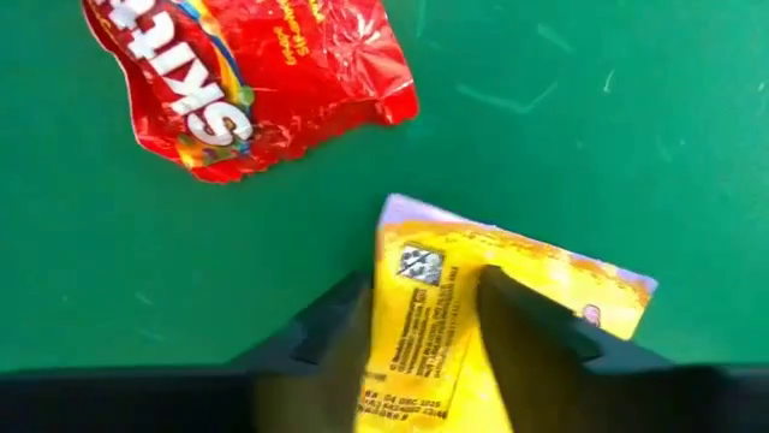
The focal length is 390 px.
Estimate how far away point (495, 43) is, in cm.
9.1
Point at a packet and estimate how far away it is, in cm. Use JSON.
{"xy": [260, 76], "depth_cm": 8.5}
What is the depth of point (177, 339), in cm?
11.6
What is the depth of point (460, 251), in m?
0.098
